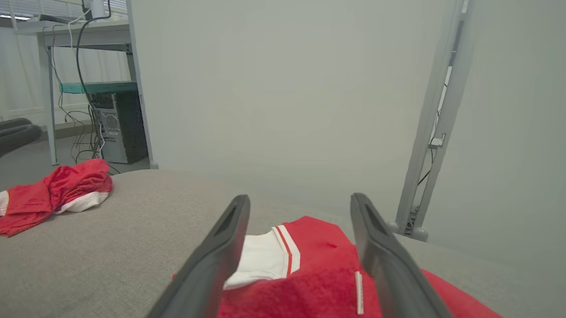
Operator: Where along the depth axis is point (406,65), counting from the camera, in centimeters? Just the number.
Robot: 54.7
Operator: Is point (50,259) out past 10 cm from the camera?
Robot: yes
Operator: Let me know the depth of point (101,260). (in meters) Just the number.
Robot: 0.301
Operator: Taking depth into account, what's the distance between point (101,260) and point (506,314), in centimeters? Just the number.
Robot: 47.0
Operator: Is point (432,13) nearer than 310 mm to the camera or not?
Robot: no
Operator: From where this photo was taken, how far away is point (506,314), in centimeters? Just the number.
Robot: 25.1
